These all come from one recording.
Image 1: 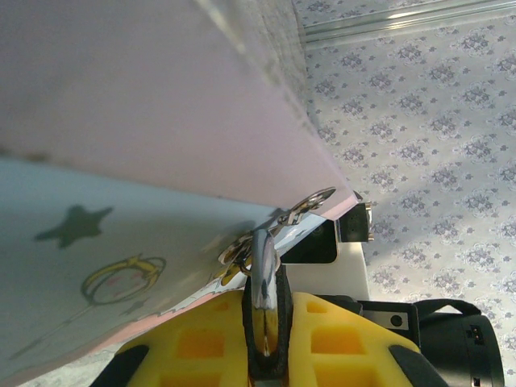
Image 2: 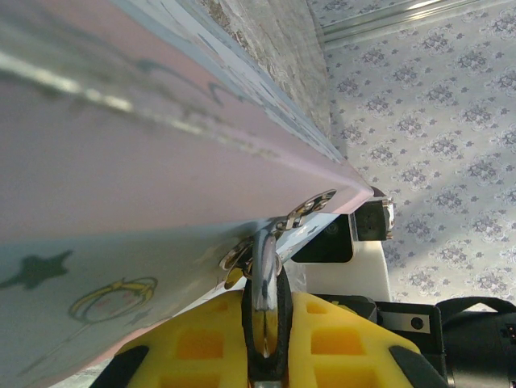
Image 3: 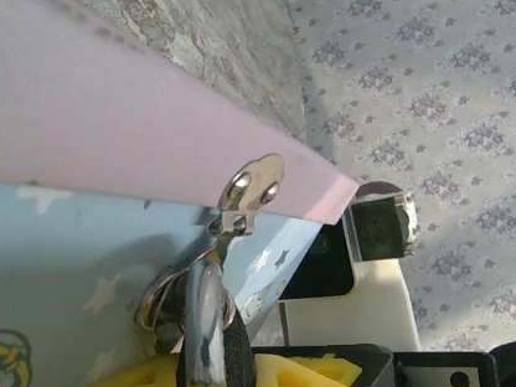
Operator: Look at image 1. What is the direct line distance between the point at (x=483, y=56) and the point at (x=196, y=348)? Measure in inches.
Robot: 32.8 inches
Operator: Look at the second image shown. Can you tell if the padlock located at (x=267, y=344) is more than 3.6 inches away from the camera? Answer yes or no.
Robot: no
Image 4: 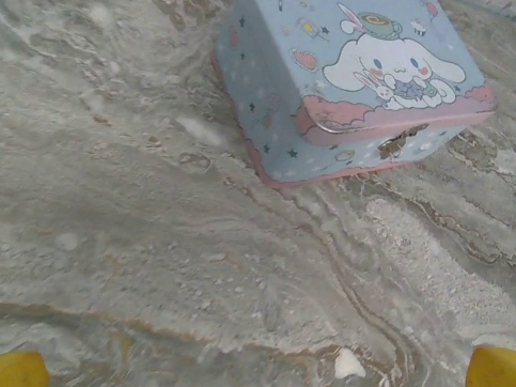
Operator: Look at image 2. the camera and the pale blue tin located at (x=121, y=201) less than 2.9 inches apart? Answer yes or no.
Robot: yes
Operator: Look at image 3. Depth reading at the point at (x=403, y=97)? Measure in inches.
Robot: 29.3 inches
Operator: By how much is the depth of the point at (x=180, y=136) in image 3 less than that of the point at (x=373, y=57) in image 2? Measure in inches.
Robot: 26.6 inches
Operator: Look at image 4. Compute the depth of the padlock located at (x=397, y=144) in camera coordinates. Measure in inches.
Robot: 11.4 inches
